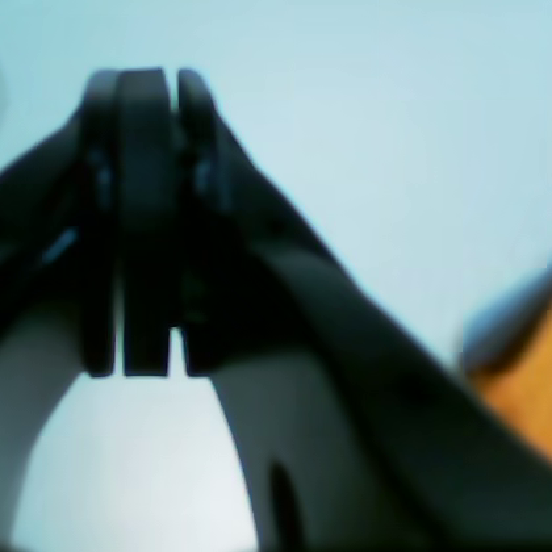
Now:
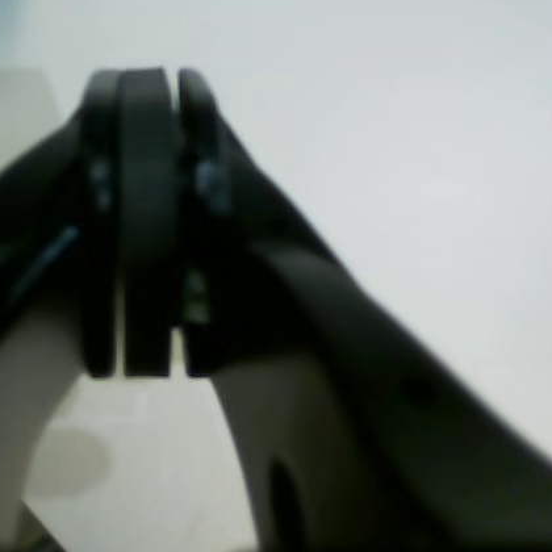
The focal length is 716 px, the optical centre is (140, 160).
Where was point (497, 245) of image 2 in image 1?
[340, 220]
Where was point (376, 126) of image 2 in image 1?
[256, 101]
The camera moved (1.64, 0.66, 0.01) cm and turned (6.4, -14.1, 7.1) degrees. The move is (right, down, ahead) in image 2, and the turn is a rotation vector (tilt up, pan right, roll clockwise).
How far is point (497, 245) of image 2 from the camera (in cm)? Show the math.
In image 1: (340, 220)
Lens distortion: small
With the camera's turn undone = (340, 220) rotated by (-6.4, 14.1, -7.1) degrees = (565, 273)
Disparity in x = 565 − 497 = 68 px
Pixels from centre = 565 − 140 = 425 px
Depth = (focal length × move right − pixels from centre × move ahead) ÷ disparity = (716 × 1.64 − 425 × 0.01) ÷ 68 = (1174.24 − 4.25) ÷ 68 = 1169.99 ÷ 68 = 17.2 cm
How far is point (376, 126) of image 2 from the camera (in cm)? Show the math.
In image 1: (256, 101)
Lens distortion: small
With the camera's turn undone = (256, 101) rotated by (-6.4, 14.1, -7.1) degrees = (443, 154)
Disparity in x = 443 − 376 = 67 px
Pixels from centre = 443 − 140 = 303 px
Depth = (focal length × move right − pixels from centre × move ahead) ÷ disparity = (716 × 1.64 − 303 × 0.01) ÷ 67 = (1174.24 − 3.03) ÷ 67 = 1171.21 ÷ 67 = 17.5 cm
